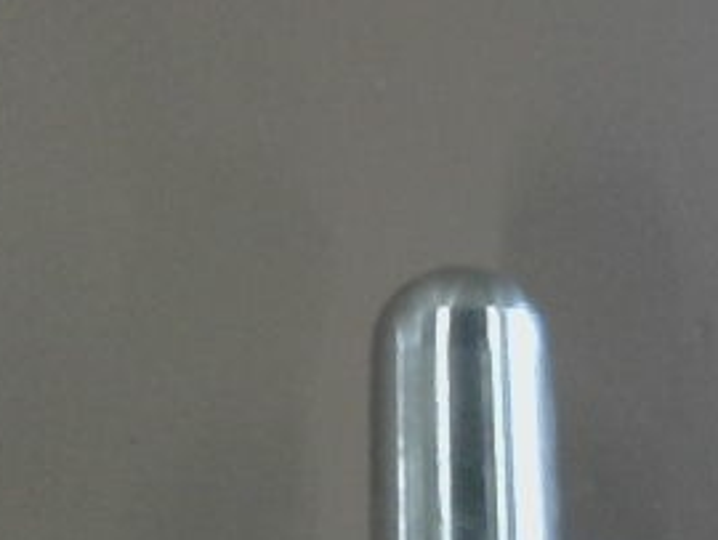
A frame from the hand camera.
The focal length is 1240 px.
the spot at (309, 152) camera range (inches): 8
the spot at (312, 43) depth (inches): 8
depth reading for the spot at (182, 144) (inches): 8
the spot at (78, 277) camera range (inches): 8
camera range to the spot at (618, 498) (inches): 8
